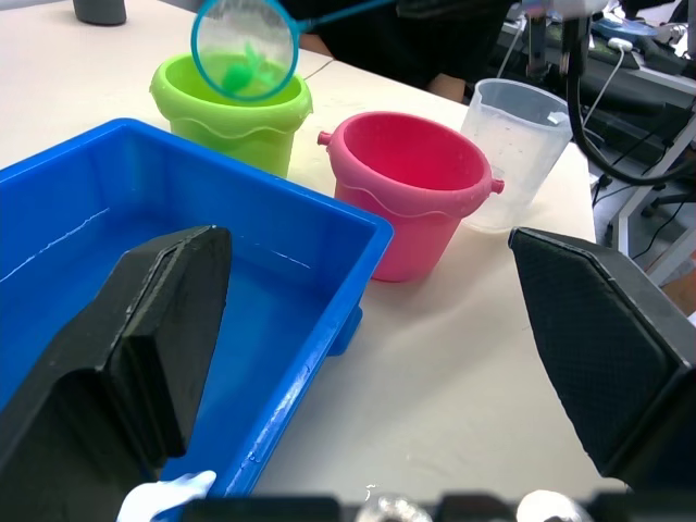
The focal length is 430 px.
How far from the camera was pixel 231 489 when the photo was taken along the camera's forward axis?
137 mm

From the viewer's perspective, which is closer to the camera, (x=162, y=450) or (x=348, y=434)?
(x=162, y=450)

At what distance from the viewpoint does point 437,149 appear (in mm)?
355

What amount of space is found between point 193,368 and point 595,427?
0.067m

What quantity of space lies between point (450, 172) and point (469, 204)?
0.073 m

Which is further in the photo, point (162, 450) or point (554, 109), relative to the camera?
point (554, 109)

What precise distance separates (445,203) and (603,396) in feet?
0.708

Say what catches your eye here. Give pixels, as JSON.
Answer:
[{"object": "clear cup", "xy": [518, 141]}]

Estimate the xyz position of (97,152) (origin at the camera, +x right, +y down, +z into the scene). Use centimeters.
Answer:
(-15.8, -6.8, 26.9)

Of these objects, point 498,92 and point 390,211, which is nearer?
point 390,211

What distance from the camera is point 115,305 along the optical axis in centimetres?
6.0

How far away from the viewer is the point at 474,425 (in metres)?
0.263

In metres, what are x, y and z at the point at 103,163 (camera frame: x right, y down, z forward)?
(-0.158, -0.063, 0.277)

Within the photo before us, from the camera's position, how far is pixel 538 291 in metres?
0.087

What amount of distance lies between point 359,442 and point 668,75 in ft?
3.916

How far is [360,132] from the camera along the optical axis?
0.327 metres

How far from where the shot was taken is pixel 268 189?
0.265 meters

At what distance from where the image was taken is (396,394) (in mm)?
269
